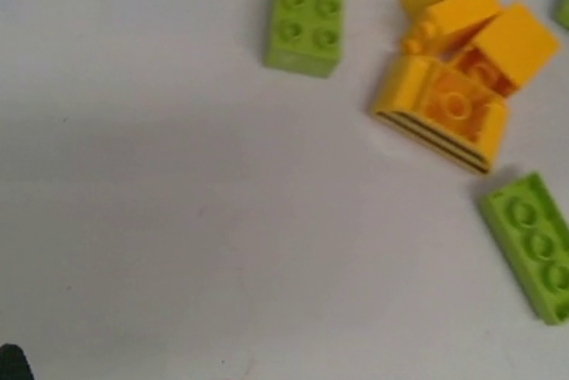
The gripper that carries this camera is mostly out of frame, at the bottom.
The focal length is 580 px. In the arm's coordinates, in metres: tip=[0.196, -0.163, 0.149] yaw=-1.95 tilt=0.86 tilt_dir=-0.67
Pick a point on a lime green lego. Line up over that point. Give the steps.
Lime green lego: at (306, 30)
Where the gripper would land: (198, 378)
Gap right in the picture ~ 0.037 m
Gap up in the picture ~ 0.142 m
Picture right, in the arm's axes = (cos(yaw), sin(yaw)) = (cos(-1.95), sin(-1.95)) = (-0.370, -0.929)
Picture up, in the arm's axes = (-sin(yaw), cos(yaw)) = (0.929, -0.370)
Move = gap right * picture right + gap up * picture up = 0.037 * (-0.370, -0.929) + 0.142 * (0.929, -0.370) = (0.118, -0.087) m
New position = tip + move = (0.196, -0.163) + (0.118, -0.087) = (0.314, -0.250) m
Length of the move = sqrt(0.118**2 + (-0.087)**2) = 0.147 m
Lined up to begin with (within 0.02 m)? 0.147 >= 0.02, so no
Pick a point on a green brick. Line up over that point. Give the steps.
Green brick: at (553, 269)
Where the gripper would land: (198, 378)
Gap right in the picture ~ 0.155 m
Gap up in the picture ~ 0.043 m
Picture right, in the arm's axes = (cos(yaw), sin(yaw)) = (cos(-1.95), sin(-1.95)) = (-0.370, -0.929)
Picture up, in the arm's axes = (-sin(yaw), cos(yaw)) = (0.929, -0.370)
Move = gap right * picture right + gap up * picture up = 0.155 * (-0.370, -0.929) + 0.043 * (0.929, -0.370) = (-0.017, -0.160) m
New position = tip + move = (0.196, -0.163) + (-0.017, -0.160) = (0.179, -0.323) m
Length of the move = sqrt((-0.017)**2 + (-0.160)**2) = 0.161 m
Lined up to begin with (within 0.02 m)? 0.161 >= 0.02, so no
